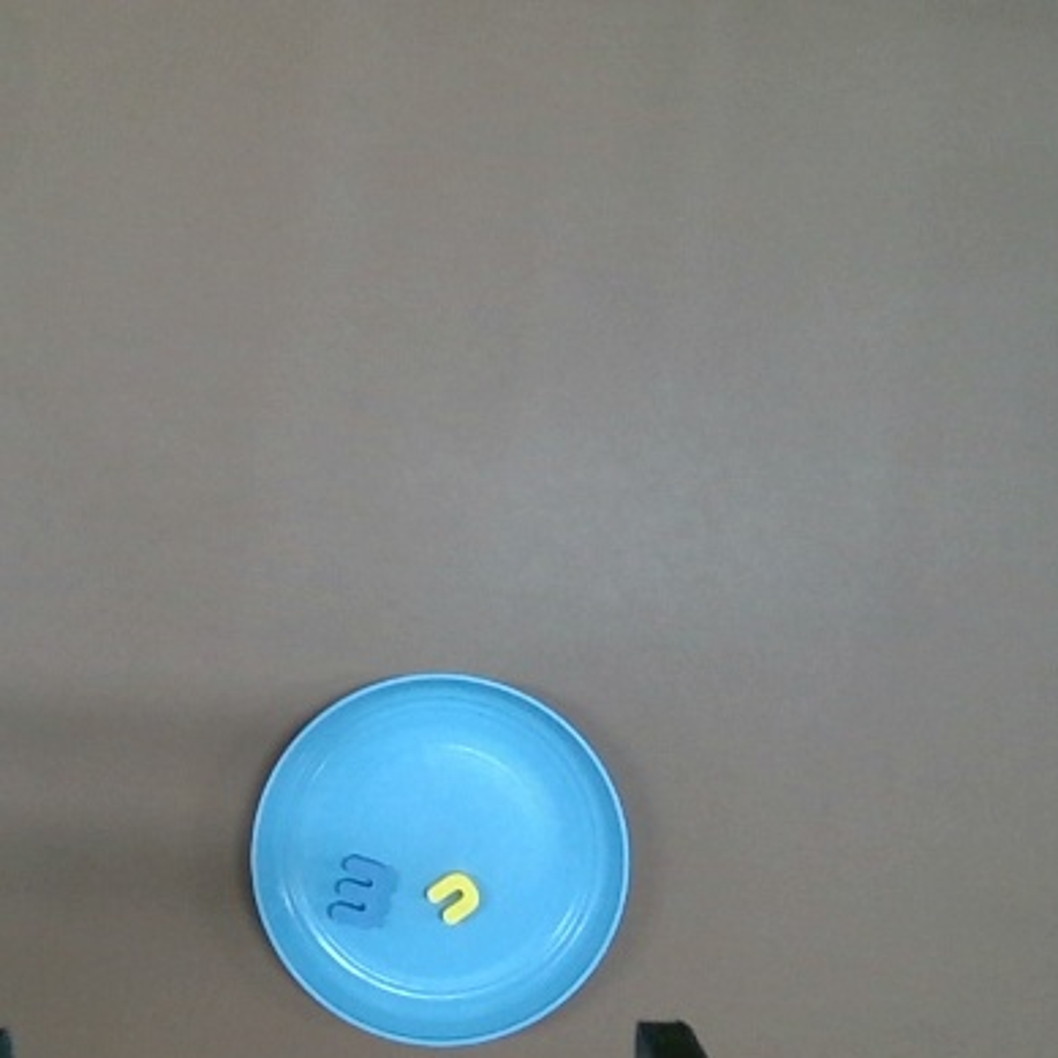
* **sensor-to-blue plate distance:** 22 in
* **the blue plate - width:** 8 in
